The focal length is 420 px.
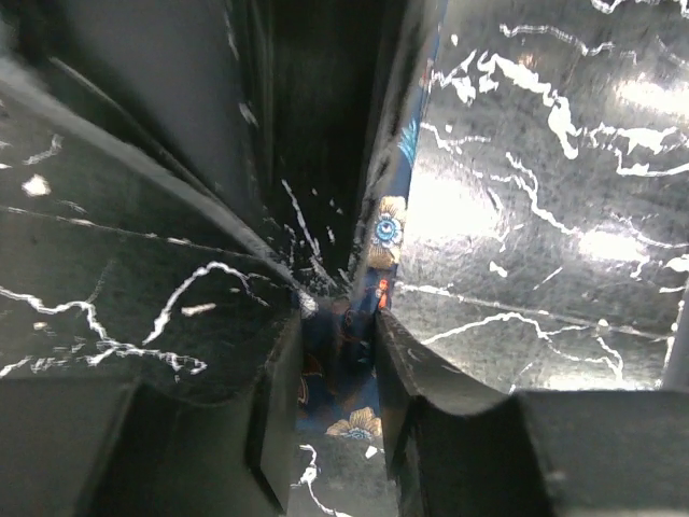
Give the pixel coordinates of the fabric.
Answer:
(377, 231)

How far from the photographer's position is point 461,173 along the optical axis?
158 millimetres

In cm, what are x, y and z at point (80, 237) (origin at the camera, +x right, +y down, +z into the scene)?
(-8.9, -0.8, 13.9)

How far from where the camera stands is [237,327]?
15.1 centimetres

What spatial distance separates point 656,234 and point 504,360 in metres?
0.084

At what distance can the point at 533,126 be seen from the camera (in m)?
0.160

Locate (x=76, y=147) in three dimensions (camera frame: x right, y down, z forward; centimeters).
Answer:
(-8.8, -3.8, 13.6)

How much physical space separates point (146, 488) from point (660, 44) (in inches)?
8.63

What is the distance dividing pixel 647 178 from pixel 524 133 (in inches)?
2.31

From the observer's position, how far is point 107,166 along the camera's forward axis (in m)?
0.138

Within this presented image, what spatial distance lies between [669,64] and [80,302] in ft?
0.788

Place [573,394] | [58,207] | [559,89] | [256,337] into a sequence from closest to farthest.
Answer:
[573,394]
[256,337]
[58,207]
[559,89]

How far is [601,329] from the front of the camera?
176 mm

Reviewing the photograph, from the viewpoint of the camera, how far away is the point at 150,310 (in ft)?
0.478

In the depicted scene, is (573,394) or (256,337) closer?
(573,394)

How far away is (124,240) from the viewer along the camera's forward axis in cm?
14.1

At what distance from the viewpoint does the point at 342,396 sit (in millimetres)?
149

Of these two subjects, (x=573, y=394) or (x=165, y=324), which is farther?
(x=165, y=324)
